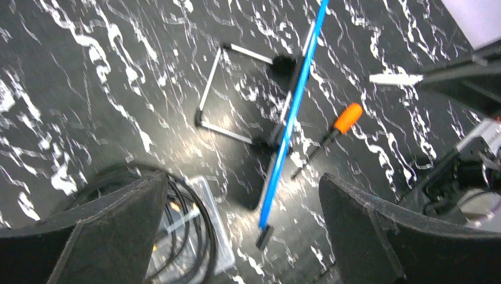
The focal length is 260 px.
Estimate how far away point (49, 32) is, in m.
0.386
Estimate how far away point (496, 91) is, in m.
0.245
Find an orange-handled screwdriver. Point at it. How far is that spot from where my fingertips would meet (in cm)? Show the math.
Where the fingertips would meet: pixel (241, 175), depth ~ 14.9 cm
Orange-handled screwdriver: pixel (352, 113), depth ~ 45.8 cm
Ahead = object depth - fingertip depth = 45.8 - 14.9 = 30.9 cm
Right of the fingertips ~ 19.4 cm
Down from the fingertips ~ -7.3 cm
Total distance = sqrt(ahead**2 + right**2 + down**2) = sqrt(30.9**2 + 19.4**2 + (-7.3)**2) = 37.2 cm
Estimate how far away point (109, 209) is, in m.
0.088
